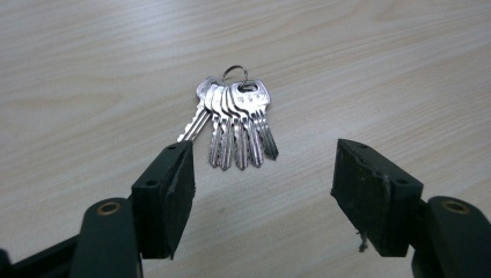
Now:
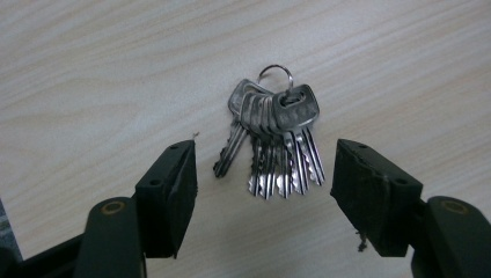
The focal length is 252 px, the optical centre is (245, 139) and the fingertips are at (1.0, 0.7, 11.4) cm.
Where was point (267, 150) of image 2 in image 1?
[226, 128]
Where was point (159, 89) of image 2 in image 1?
[140, 84]
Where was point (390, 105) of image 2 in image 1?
[330, 101]
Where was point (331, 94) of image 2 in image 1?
[281, 92]
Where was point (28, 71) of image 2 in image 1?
[36, 69]
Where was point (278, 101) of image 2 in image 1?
[236, 88]
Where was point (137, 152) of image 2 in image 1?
[114, 128]
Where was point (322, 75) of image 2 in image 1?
[273, 79]
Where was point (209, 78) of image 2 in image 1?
[182, 76]
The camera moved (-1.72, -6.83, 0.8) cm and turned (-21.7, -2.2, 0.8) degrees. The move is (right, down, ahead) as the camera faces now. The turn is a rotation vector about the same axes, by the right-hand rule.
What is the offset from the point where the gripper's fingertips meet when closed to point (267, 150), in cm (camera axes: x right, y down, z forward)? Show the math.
In image 1: (226, 128)
Lens distortion: small
Without the rotation = (226, 128) rotated by (21.7, 2.2, -0.8) degrees = (234, 26)
Shift in y = 26 - 150 = -124 px
Pixels from centre = 26 - 139 = -113 px
Depth = (focal length * move down - pixels from centre * move ahead) / shift = (252 * (-6.83) - (-113) * 0.8) / (-124) = (-1721.16 - (-90.4)) / (-124) = -1630.76 / (-124) = 13.2 cm
Right of the camera = (x - centre x) * depth / focal length = (267 - 245) * 13.2 / 252 = 1.2 cm
Down from the camera = (y - centre y) * depth / focal length = (150 - 139) * 13.2 / 252 = 0.6 cm
Offset = (right, down, depth) - fingertips = (1.2, 0.6, 13.2) - (1.0, 0.7, 11.4) = (0.2, -0.1, 1.8) cm
Is that point where the fingertips would close? no
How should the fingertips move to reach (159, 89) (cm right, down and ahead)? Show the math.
In image 1: (140, 84)
Lens distortion: small
Without the rotation = (140, 84) rotated by (21.7, 2.2, -0.8) degrees = (132, -27)
Shift in y = -27 - 89 = -116 px
Pixels from centre = -27 - 139 = -166 px
Depth = (focal length * move down - pixels from centre * move ahead) / shift = (252 * (-6.83) - (-166) * 0.8) / (-116) = (-1721.16 - (-132.8)) / (-116) = -1588.36 / (-116) = 13.7 cm
Right of the camera = (x - centre x) * depth / focal length = (159 - 245) * 13.7 / 252 = -4.7 cm
Down from the camera = (y - centre y) * depth / focal length = (89 - 139) * 13.7 / 252 = -2.7 cm
Offset = (right, down, depth) - fingertips = (-4.7, -2.7, 13.7) - (1.0, 0.7, 11.4) = (-5.7, -3.4, 2.3) cm
Is that point where the fingertips would close? no
